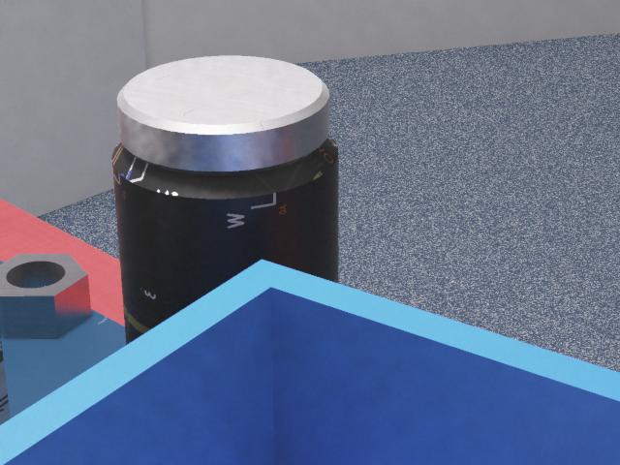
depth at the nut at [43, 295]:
48 cm
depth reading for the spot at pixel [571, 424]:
33 cm
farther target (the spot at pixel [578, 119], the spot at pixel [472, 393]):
The spot at pixel [578, 119]
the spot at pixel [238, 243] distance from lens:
40 cm
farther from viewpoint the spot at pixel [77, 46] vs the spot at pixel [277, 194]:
The spot at pixel [77, 46]
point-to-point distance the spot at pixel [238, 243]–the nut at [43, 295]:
12 cm
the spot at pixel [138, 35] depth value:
282 cm
